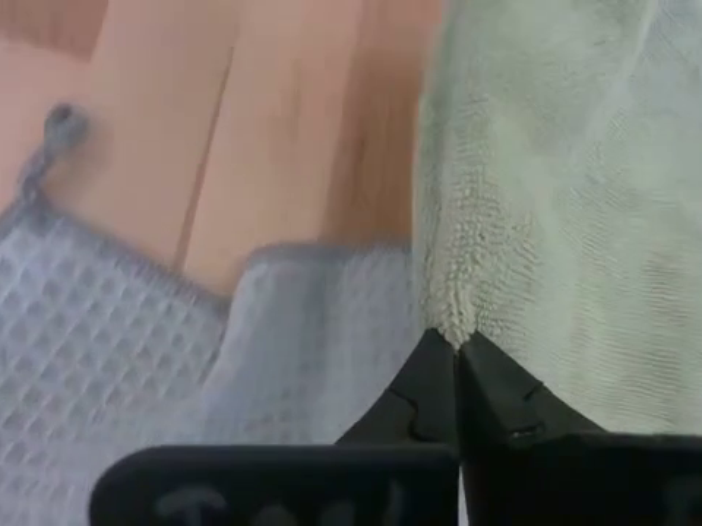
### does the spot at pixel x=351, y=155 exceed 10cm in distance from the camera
Yes.

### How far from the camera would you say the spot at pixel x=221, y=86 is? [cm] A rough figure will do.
Around 18cm.

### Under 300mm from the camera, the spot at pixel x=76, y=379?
Yes.

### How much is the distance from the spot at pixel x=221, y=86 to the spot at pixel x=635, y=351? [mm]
Around 196mm.

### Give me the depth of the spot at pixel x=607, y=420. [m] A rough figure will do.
Around 0.18m.

